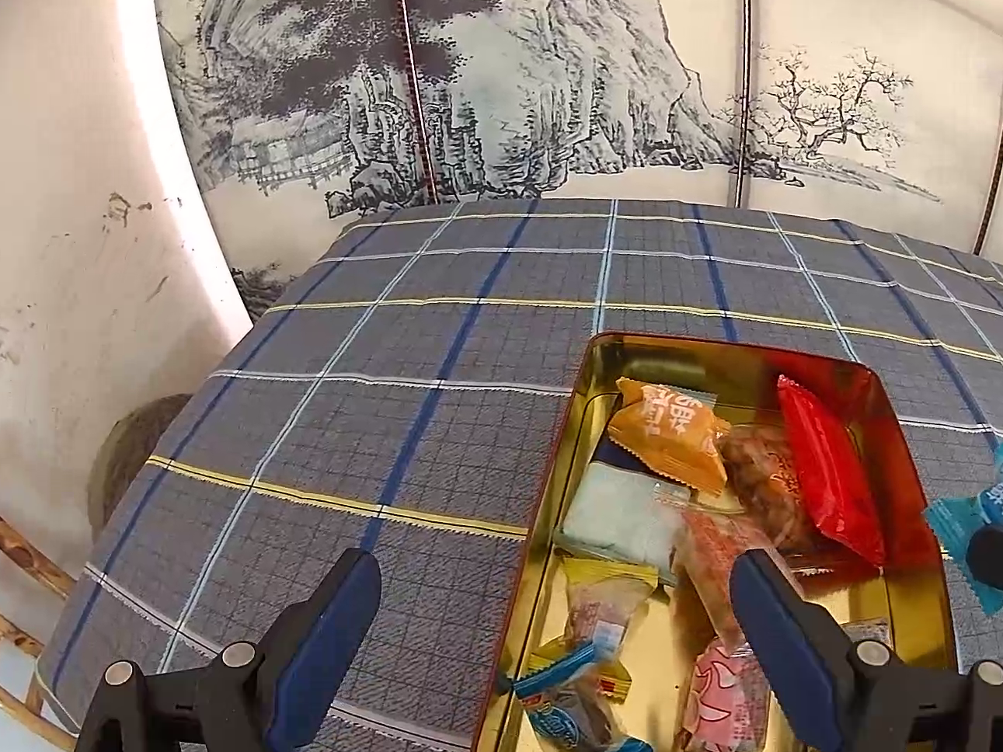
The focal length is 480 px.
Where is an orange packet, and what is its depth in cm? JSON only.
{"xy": [664, 426], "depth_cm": 21.7}
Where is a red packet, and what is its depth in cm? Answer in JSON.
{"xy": [837, 496], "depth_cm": 19.7}
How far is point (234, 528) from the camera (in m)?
0.242
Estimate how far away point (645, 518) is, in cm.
21.8
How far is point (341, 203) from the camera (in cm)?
70.9
